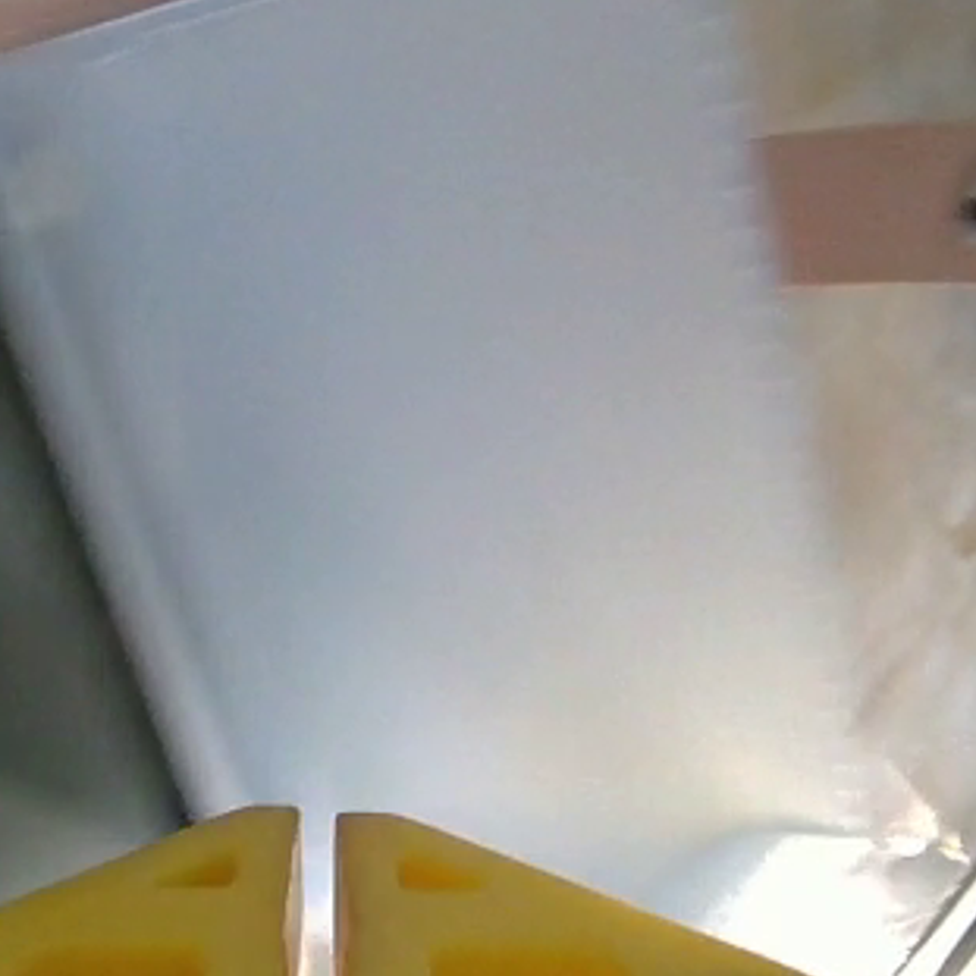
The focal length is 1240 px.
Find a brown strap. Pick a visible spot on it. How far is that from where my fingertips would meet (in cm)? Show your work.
Where the fingertips would meet: at (319, 872), depth ≈ 9.4 cm
Brown strap: at (927, 205), depth ≈ 15.0 cm
Forward = object depth − fingertip depth = 15.0 − 9.4 = 5.6 cm
Right of the fingertips ≈ 7.5 cm
Down from the fingertips ≈ -6.1 cm
Straight-line distance = √(forward² + right² + down²) = √(5.6² + 7.5² + (-6.1)²) = 11.2 cm
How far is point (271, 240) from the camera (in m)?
0.125
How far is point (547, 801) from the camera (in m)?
0.163
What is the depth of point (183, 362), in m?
0.121
